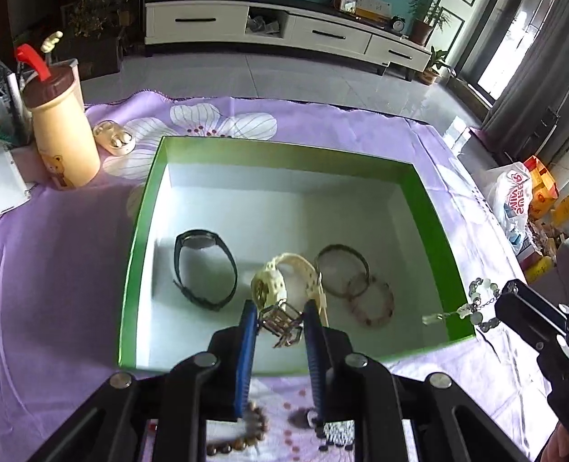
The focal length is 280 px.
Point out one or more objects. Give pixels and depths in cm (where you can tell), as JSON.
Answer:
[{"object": "black watch", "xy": [206, 267], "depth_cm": 25.4}, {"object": "metal link bracelet", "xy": [281, 327]}, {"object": "cream watch", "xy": [274, 284], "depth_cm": 21.4}, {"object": "green box", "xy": [141, 230], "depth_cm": 19.4}, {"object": "chain", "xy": [478, 307]}, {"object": "wooden bead bracelet", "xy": [242, 438]}]

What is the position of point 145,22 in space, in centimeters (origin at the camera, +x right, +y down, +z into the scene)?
(-79.0, -120.9, 112.4)

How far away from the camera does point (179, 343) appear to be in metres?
0.209

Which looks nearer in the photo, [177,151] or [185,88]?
[177,151]

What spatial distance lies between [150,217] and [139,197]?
84 mm

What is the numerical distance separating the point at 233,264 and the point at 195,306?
0.165 feet

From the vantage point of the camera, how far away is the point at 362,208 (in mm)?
337

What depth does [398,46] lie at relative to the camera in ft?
5.229

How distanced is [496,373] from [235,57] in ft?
6.069

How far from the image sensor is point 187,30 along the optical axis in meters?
1.251

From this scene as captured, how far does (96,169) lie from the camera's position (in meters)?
0.284

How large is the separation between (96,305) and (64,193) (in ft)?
0.515

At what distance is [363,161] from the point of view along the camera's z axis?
292 mm

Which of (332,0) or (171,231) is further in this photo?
(332,0)

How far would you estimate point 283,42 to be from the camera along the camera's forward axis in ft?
4.865

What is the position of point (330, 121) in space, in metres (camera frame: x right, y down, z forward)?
(0.079, -0.186, 0.444)

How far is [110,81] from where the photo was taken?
1.144 metres

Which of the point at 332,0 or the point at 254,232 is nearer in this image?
the point at 254,232
